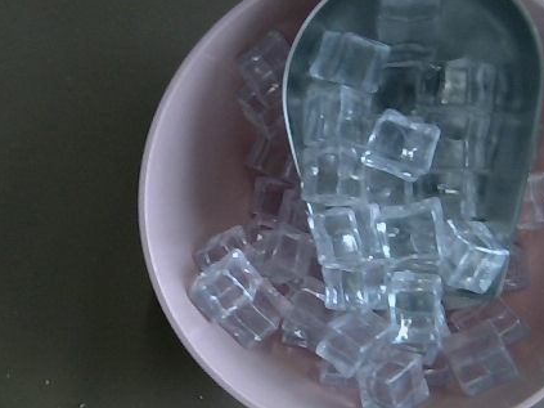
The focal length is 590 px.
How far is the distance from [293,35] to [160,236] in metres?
0.111

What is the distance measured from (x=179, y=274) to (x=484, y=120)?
0.144m

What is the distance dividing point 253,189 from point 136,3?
0.426ft

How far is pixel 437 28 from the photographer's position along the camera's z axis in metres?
0.250

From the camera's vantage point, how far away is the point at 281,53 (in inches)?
10.78

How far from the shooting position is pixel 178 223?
0.268m

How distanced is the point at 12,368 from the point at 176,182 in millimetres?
163

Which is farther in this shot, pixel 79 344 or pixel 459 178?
pixel 79 344

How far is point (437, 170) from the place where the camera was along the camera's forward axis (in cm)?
24.9

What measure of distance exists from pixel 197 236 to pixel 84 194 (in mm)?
91

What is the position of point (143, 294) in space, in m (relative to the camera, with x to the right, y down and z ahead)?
(-0.073, 0.051, 0.334)

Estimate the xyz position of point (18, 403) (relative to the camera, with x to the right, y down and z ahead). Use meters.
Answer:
(-0.144, 0.114, 0.331)

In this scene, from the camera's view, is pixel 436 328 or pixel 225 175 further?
pixel 225 175

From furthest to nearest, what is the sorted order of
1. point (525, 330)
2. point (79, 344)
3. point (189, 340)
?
point (79, 344) → point (525, 330) → point (189, 340)

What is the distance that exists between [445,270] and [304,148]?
3.03 inches

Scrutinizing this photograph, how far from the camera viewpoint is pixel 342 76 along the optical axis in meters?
0.252

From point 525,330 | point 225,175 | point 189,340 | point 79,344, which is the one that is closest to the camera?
point 189,340

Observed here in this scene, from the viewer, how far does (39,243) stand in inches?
13.30

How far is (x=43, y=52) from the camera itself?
34.7cm

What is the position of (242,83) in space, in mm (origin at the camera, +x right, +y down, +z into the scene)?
(-14, -56, 280)

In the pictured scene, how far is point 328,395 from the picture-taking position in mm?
269

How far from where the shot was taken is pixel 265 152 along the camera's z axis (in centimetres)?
31.0

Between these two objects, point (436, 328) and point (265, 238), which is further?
point (265, 238)
